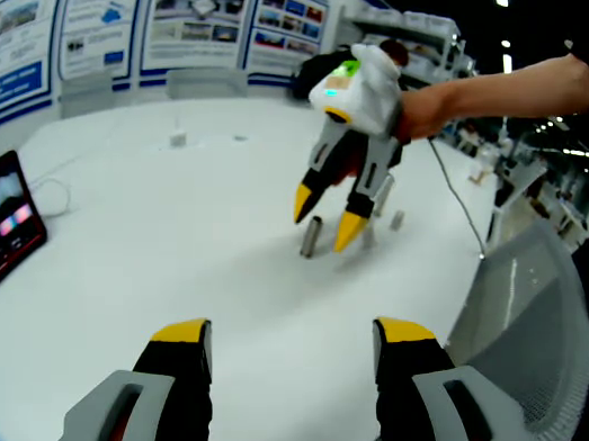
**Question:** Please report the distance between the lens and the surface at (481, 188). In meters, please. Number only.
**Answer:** 0.784

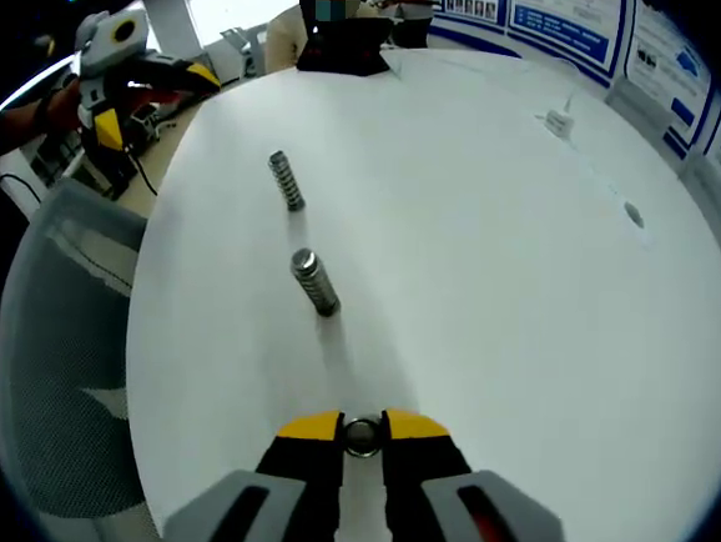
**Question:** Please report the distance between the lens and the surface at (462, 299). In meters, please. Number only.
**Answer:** 0.164

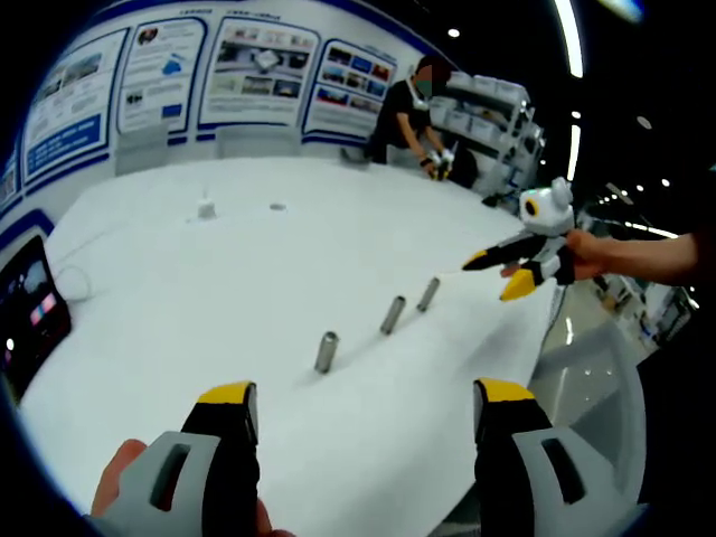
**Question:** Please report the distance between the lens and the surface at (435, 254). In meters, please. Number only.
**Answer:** 0.518

